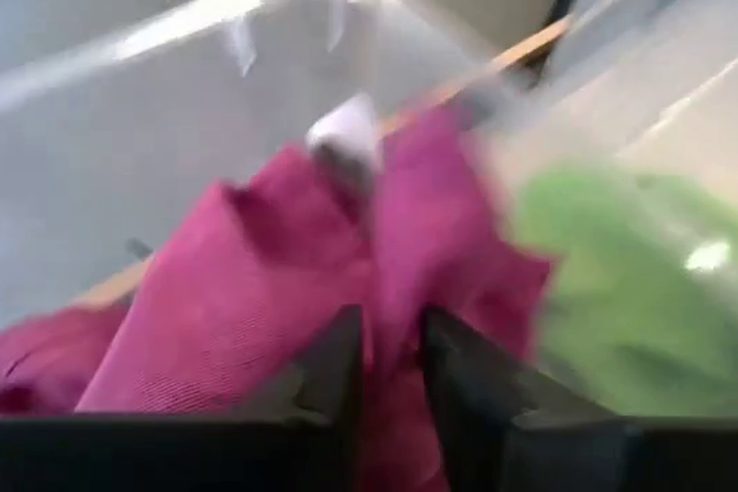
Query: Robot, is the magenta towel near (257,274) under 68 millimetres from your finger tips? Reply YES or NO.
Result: YES
